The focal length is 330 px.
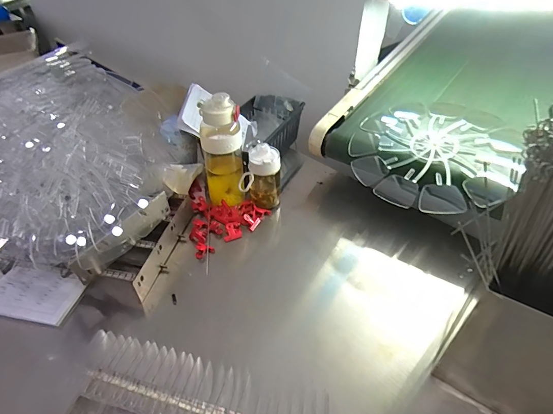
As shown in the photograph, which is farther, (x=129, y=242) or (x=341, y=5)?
(x=341, y=5)

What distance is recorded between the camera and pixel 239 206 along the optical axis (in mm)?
767

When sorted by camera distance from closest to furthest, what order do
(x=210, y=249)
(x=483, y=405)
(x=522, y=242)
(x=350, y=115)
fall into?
(x=522, y=242), (x=483, y=405), (x=210, y=249), (x=350, y=115)

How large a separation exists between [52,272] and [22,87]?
0.342 metres

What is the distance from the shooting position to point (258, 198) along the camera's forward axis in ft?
2.532

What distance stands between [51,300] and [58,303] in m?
0.017

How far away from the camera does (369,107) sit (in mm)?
817

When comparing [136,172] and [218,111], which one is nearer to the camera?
[136,172]

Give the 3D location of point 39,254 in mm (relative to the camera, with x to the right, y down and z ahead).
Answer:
(-330, 66, 433)

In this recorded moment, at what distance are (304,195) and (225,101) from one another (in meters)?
0.380

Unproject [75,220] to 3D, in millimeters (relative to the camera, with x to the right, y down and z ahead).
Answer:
(-301, 20, 469)

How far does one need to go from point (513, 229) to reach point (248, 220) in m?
0.476

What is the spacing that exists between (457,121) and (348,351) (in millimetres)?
524

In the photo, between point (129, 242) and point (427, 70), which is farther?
point (427, 70)

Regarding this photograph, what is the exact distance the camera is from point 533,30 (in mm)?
813

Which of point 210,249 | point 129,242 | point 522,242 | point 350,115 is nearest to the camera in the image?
point 522,242

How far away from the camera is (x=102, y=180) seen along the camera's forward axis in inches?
20.18

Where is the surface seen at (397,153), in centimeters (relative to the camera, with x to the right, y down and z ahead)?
(24.5, -10.9, 69.3)

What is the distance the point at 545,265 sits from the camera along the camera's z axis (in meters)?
0.366

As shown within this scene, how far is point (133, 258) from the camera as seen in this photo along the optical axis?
64.3 centimetres

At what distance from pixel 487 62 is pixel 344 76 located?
340mm

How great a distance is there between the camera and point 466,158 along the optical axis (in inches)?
25.66

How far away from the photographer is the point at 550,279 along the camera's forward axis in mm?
365
